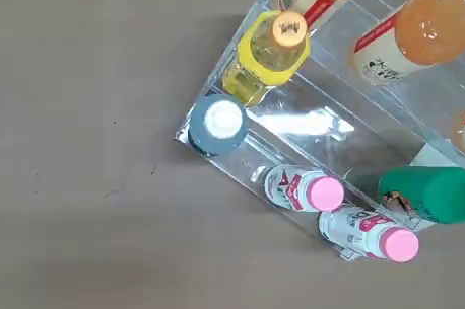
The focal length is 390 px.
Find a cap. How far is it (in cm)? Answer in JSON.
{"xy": [397, 243], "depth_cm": 45.3}
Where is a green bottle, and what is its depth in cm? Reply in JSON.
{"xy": [445, 195], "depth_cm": 41.8}
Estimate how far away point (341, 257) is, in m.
0.663
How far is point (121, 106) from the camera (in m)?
0.636
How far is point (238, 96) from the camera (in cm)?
50.9
